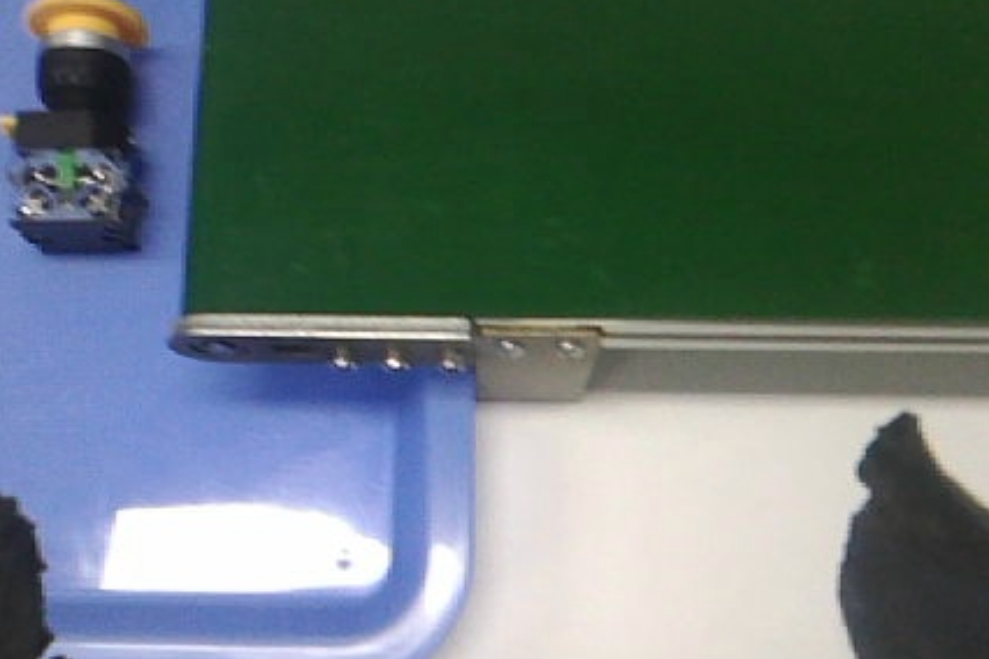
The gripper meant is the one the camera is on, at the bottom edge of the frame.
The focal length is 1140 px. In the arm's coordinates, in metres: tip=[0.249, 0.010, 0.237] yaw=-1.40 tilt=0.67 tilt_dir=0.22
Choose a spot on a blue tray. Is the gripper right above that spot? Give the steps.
Blue tray: pixel (256, 527)
Where the gripper would land: (444, 657)
Gap right in the image ≈ -0.058 m
Gap up in the image ≈ 0.036 m
Image right, in the arm's axes = (cos(yaw), sin(yaw)) = (cos(-1.40), sin(-1.40)) = (0.170, -0.985)
Image up, in the arm's axes = (-sin(yaw), cos(yaw)) = (0.985, 0.170)
Move = gap right × image right + gap up × image up = -0.058 × (0.170, -0.985) + 0.036 × (0.985, 0.170) = (0.026, 0.063) m
Target = tip + move = (0.249, 0.010) + (0.026, 0.063) = (0.275, 0.073) m
Distance to move = √(0.026² + 0.063²) = 0.068 m
Lined up (within 0.02 m)? 0.068 ≥ 0.02, so no
